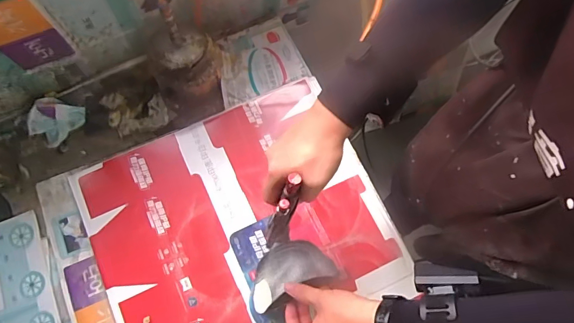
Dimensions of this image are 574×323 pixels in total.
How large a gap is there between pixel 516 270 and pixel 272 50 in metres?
0.551

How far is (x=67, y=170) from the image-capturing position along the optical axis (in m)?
0.685

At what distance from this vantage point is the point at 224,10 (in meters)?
0.722

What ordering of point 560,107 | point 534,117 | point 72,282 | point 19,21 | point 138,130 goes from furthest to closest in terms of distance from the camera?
point 138,130
point 72,282
point 19,21
point 534,117
point 560,107

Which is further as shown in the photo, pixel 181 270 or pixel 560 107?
pixel 181 270

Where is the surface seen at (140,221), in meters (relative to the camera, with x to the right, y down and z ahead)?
(-0.253, 0.103, 0.657)

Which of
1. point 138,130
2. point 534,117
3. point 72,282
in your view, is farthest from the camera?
point 138,130

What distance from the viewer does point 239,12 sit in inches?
29.35

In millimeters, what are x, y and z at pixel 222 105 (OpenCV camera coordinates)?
(-123, -106, 725)

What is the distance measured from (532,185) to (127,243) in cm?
58.9

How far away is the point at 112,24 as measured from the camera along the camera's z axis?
644 mm

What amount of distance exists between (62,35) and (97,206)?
28.7cm

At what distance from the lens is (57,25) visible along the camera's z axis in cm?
59.8

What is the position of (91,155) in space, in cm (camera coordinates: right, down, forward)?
(-35.5, -1.1, 69.3)

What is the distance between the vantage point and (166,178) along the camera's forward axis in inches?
26.69

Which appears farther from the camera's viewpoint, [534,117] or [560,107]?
[534,117]

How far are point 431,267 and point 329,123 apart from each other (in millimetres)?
208

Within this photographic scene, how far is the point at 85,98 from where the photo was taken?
2.406ft

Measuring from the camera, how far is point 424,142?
2.002 feet

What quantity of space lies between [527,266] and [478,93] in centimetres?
22.8

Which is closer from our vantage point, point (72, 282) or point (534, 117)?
point (534, 117)

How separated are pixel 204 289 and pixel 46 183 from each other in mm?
342

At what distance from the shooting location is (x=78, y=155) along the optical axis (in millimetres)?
693
